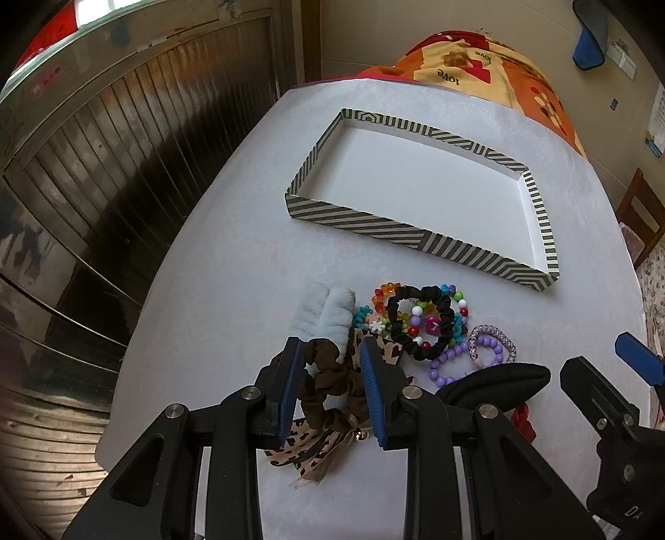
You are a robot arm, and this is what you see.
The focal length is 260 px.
pixel [258, 315] depth (from camera) (centimeters) ... 22.8
the brown scrunchie seen at [322, 382] depth (from camera) (centimeters) ... 14.9
pixel [380, 219] depth (from camera) (centimeters) ... 23.8
pixel [149, 308] depth (from camera) (centimeters) ... 22.6
